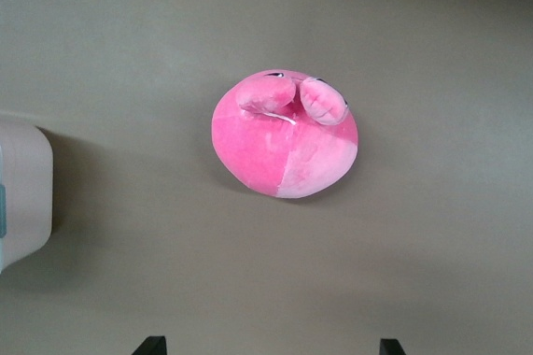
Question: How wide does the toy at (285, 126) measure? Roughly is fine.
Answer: 7 inches

